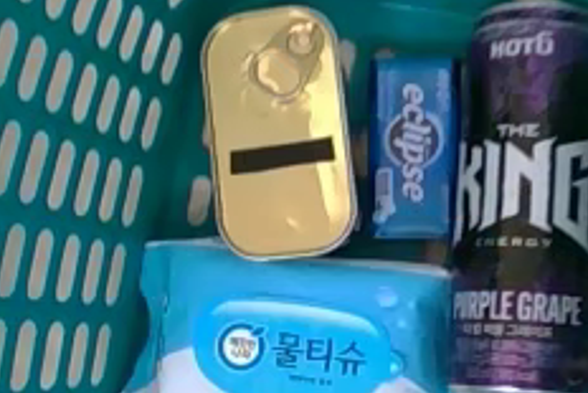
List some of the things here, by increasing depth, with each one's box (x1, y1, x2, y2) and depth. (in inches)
1. gold tin can: [203, 5, 357, 259], 15.8 in
2. blue wet wipes pack: [370, 56, 456, 238], 16.4 in

